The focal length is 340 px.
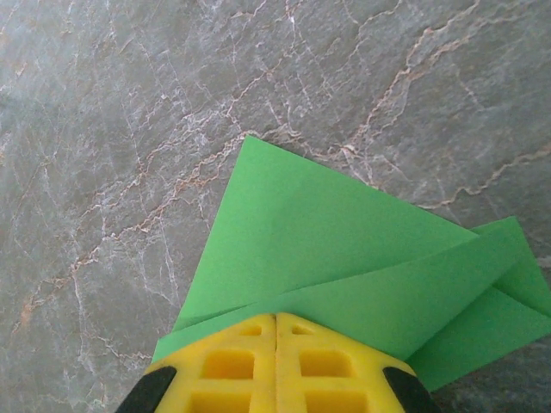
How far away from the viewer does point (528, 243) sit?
64 mm

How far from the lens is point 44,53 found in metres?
0.180

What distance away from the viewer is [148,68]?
0.425 ft

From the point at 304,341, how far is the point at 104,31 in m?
0.154

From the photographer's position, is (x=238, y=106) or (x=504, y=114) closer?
(x=504, y=114)

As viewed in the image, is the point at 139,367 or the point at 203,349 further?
the point at 139,367

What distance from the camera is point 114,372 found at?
0.140 metres

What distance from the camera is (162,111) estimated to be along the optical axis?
4.90 inches

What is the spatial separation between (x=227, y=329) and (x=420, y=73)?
7.4 centimetres

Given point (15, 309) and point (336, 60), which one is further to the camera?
point (15, 309)

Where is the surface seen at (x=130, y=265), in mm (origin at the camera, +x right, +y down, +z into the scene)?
(-60, 25, 134)

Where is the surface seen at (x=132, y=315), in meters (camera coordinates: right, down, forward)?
(-0.059, 0.045, 0.134)

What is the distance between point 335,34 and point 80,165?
132 mm

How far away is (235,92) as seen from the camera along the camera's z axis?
0.344 feet

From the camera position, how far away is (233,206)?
0.104m

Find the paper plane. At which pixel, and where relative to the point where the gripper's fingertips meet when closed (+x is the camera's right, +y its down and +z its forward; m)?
(336, 249), offset (0.014, -0.023, -0.008)

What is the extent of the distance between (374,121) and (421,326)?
4.7 centimetres

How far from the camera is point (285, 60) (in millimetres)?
95
